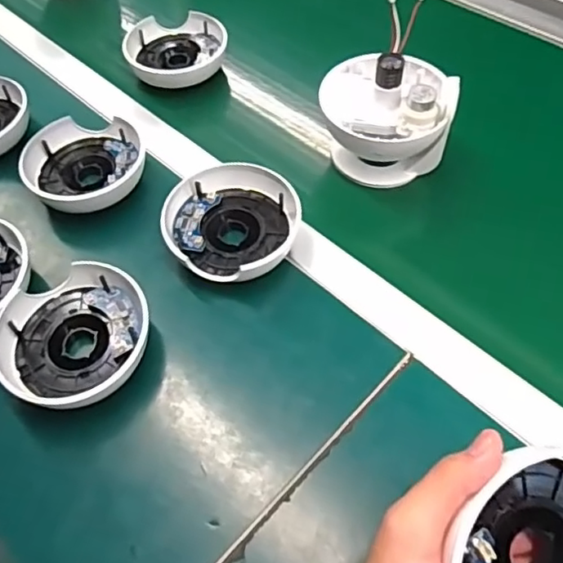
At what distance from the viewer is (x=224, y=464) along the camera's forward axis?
16.74 inches

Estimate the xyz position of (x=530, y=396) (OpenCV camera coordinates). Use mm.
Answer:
(178, 81, 449)

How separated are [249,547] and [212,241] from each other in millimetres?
238

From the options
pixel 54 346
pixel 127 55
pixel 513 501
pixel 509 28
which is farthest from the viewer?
pixel 509 28

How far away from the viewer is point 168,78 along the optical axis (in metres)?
0.65

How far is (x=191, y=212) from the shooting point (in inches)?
20.41

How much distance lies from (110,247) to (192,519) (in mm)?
251

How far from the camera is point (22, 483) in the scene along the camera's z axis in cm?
41.3

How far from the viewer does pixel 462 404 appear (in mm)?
445

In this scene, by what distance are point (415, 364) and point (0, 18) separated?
0.70 metres

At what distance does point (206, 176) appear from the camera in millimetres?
527

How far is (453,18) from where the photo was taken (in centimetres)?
72.7

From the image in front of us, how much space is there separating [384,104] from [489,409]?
0.27 meters

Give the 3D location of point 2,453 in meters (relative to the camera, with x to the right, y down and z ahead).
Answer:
(-0.202, 0.123, 0.418)

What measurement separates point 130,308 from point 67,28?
21.08 inches

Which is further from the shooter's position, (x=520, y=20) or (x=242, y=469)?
(x=520, y=20)

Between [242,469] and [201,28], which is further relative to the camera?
[201,28]

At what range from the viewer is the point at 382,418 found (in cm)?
44.2

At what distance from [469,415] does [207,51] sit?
0.48 metres

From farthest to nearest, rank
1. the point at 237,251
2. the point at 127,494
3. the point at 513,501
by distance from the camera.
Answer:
the point at 237,251 > the point at 127,494 > the point at 513,501

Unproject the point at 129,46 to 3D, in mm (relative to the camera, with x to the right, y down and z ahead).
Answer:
(-179, -277, 649)

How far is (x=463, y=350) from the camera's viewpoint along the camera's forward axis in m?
0.47

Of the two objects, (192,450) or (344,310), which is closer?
(192,450)
